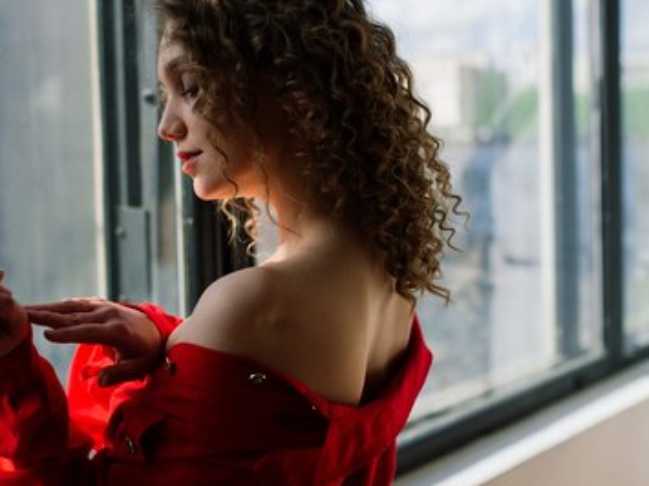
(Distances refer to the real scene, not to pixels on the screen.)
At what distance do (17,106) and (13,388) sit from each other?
0.62 m

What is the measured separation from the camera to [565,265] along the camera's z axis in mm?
3102

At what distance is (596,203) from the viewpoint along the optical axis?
10.4 ft

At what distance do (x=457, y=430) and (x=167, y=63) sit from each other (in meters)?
1.54

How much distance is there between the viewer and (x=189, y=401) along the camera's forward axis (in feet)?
3.38

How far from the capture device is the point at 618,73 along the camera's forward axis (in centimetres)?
318

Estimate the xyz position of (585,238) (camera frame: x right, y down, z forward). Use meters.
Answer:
(0.73, -0.01, 3.17)

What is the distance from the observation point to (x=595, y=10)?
311 cm

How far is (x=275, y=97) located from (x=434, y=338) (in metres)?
1.50

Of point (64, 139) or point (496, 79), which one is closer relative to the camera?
point (64, 139)

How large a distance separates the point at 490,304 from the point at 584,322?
0.53 meters

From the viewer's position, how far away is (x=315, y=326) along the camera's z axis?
43.1 inches

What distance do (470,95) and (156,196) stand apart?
3.77ft

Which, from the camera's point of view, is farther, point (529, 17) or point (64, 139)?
point (529, 17)

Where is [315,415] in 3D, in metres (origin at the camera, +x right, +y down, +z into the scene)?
(-0.01, 0.17, 1.09)

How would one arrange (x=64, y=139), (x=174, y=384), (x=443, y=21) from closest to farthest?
(x=174, y=384)
(x=64, y=139)
(x=443, y=21)

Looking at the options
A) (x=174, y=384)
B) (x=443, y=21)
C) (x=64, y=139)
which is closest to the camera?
(x=174, y=384)

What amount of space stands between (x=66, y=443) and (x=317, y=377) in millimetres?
244

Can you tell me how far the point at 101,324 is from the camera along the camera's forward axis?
105 centimetres

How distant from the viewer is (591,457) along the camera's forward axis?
265 centimetres

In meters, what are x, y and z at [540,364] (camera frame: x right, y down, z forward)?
(0.56, 0.32, 2.97)

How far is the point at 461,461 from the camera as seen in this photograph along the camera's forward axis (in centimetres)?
240

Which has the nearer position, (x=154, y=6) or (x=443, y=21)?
(x=154, y=6)
